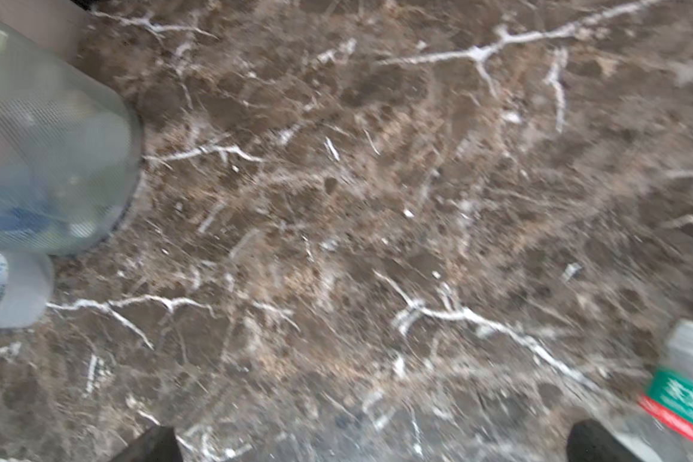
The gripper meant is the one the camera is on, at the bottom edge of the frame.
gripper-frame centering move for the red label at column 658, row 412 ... Right by 16.5 cm, then down by 10.9 cm.
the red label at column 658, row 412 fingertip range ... 21.9 cm.
